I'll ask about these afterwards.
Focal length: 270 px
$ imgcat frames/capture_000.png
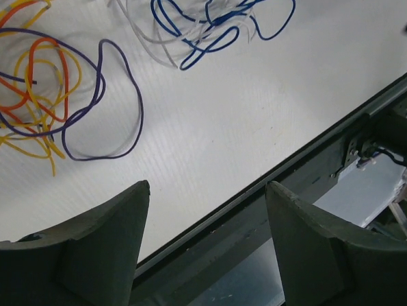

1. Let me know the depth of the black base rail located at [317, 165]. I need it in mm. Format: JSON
{"result_mm": 424}
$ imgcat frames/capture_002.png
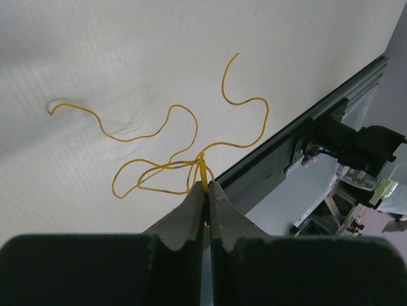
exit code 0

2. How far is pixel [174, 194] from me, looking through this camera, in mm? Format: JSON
{"result_mm": 335}
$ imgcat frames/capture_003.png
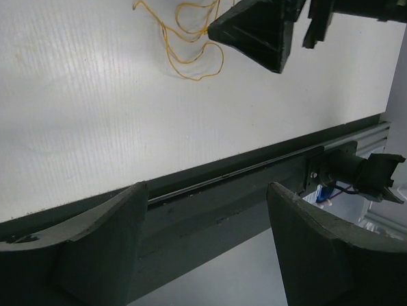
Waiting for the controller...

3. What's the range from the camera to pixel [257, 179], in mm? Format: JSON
{"result_mm": 438}
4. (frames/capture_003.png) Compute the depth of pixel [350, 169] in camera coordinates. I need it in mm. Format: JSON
{"result_mm": 523}
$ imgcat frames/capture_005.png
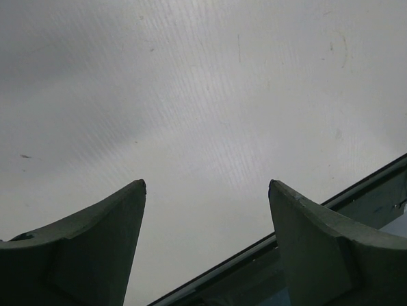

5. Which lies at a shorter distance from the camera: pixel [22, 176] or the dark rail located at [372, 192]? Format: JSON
{"result": "pixel [22, 176]"}
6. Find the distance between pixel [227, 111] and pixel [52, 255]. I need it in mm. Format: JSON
{"result_mm": 218}
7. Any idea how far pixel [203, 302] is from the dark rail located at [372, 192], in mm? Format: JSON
{"result_mm": 327}
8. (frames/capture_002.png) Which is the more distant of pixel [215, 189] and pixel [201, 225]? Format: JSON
{"result": "pixel [215, 189]"}
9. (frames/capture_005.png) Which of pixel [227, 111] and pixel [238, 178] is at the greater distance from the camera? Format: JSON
{"result": "pixel [238, 178]"}
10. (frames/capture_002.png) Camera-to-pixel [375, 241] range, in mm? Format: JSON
{"result_mm": 33}
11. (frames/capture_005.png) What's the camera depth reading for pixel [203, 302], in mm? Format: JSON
{"result_mm": 417}
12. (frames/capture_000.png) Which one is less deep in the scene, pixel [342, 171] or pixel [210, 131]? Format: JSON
{"result": "pixel [210, 131]"}
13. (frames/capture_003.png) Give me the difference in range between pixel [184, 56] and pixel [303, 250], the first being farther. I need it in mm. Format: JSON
{"result_mm": 206}
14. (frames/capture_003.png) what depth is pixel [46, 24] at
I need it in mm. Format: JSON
{"result_mm": 215}
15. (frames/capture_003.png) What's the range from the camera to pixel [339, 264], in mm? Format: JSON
{"result_mm": 66}
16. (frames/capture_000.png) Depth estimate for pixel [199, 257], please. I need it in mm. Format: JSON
{"result_mm": 359}
